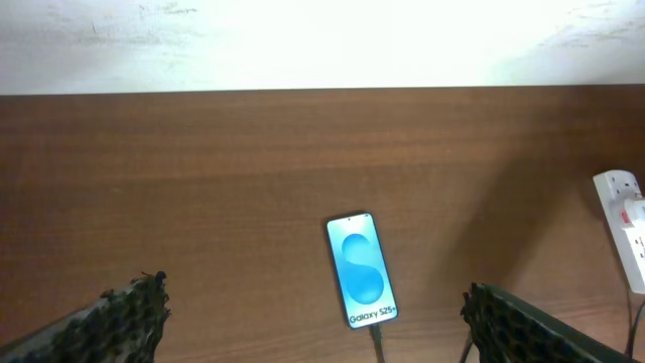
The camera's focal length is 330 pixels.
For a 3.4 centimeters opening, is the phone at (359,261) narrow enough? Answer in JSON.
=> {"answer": false}
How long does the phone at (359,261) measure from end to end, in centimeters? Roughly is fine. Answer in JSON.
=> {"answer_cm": 16}
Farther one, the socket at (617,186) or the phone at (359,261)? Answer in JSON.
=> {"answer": "socket"}
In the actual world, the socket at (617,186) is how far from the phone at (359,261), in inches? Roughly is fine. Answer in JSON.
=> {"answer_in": 19}
